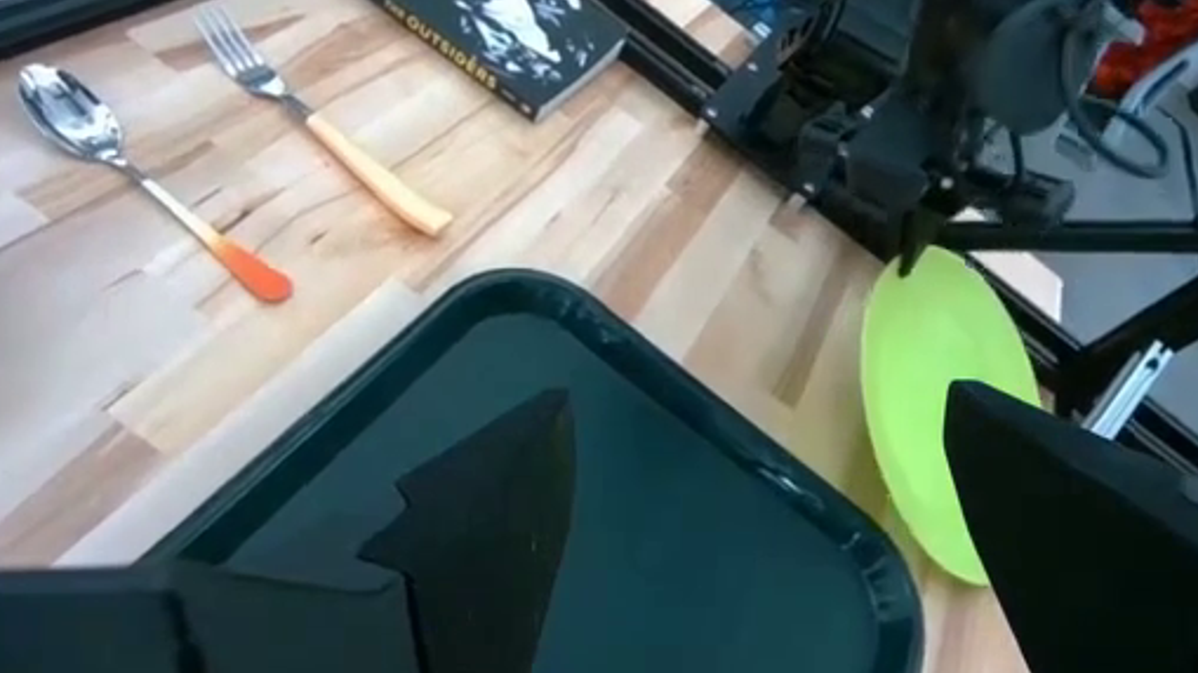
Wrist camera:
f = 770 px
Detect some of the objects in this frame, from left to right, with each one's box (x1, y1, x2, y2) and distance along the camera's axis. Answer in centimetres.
spoon with orange handle: [19, 64, 292, 304]; 39.5 cm
fork with yellow handle: [195, 7, 452, 238]; 48.1 cm
lime green plate: [861, 247, 1040, 586]; 60.3 cm

